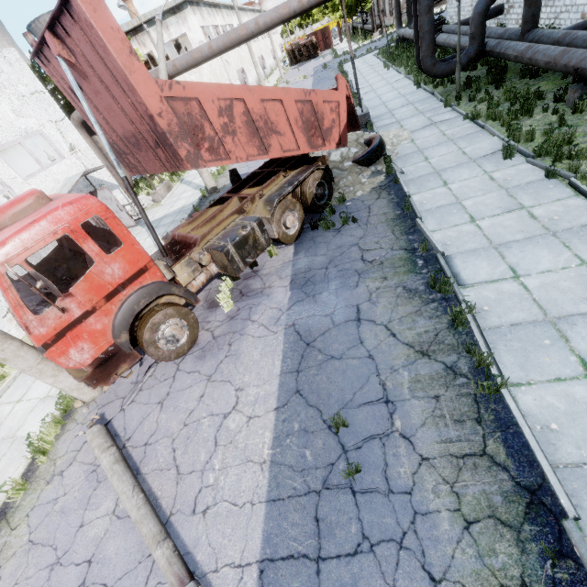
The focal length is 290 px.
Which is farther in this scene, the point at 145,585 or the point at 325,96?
the point at 325,96

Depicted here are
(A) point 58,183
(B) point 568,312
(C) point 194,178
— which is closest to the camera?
(B) point 568,312

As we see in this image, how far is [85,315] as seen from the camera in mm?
5055

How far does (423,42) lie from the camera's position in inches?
476

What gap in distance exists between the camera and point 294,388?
520 cm

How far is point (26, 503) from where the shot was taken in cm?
541

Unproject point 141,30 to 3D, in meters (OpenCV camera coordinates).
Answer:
(-15.05, -26.05, 29.09)

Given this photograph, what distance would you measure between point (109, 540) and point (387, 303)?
6.01 metres

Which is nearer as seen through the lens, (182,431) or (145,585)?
(145,585)

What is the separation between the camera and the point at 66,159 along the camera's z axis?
540 inches

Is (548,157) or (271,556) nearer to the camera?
(271,556)

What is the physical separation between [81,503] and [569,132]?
13.2 m

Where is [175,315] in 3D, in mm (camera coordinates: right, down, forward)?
(-2558, 468, 6371)

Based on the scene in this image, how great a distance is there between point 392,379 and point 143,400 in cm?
511

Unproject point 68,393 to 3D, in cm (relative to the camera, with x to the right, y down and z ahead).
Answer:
(-498, 220, 649)

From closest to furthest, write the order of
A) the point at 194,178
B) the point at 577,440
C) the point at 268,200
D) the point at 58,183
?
the point at 577,440 < the point at 268,200 < the point at 58,183 < the point at 194,178

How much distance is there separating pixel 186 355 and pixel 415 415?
16.4 feet

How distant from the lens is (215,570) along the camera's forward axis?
3703 mm

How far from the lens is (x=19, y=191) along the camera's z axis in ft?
37.8

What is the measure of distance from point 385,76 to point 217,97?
67.0 feet

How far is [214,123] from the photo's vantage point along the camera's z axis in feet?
19.3

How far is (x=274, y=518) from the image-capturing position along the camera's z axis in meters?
3.88

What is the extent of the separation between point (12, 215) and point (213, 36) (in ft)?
128
